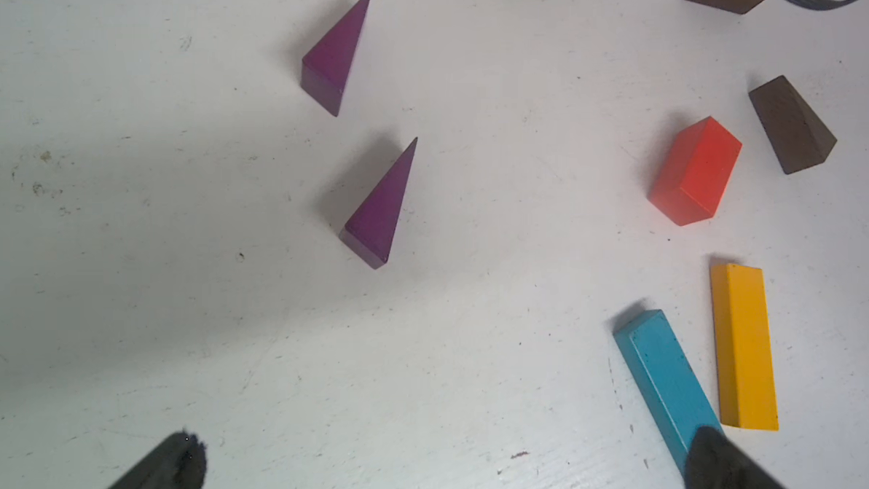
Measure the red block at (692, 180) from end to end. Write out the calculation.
True span ≈ 6.6 cm
Opposite edges: (674, 221), (718, 123)
Span in pixels = √((718 - 674)² + (221 - 123)²) = 107 px
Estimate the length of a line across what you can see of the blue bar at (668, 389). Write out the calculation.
True span ≈ 3.2 cm
Opposite edges: (646, 401), (695, 376)
Span in pixels = √((695 - 646)² + (401 - 376)²) = 55 px
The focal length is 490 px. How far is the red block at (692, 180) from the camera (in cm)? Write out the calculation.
Depth = focal length · true span / span in pixels = 490 · 6.6 / 107 = 30.2 cm
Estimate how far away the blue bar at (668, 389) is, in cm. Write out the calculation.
Depth = focal length · true span / span in pixels = 490 · 3.2 / 55 = 28.5 cm
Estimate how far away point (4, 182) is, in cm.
21.9
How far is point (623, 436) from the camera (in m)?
0.28
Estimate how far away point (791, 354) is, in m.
0.32
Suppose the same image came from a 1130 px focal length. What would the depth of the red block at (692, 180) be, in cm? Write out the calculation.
Depth = focal length · true span / span in pixels = 1130 · 6.6 / 107 = 69.7 cm
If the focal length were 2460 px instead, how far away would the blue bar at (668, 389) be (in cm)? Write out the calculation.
Depth = focal length · true span / span in pixels = 2460 · 3.2 / 55 = 143.1 cm
